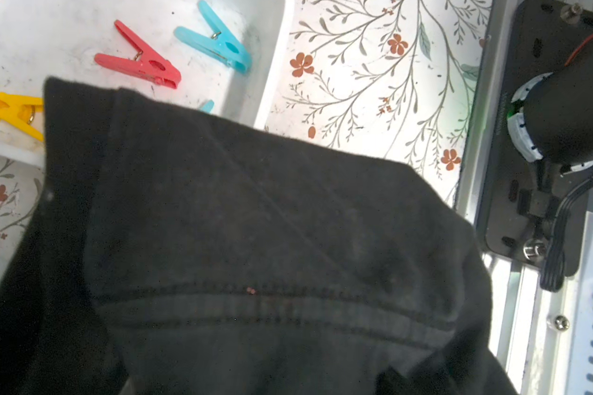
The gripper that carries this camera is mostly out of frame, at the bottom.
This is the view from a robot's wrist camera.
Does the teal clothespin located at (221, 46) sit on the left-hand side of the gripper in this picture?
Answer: yes
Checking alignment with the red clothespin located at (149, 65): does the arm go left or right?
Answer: left
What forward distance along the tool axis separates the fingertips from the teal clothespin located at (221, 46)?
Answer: 0.19 meters
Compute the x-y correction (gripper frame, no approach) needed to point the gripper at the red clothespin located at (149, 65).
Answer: left 0.07 meters and up 0.07 meters
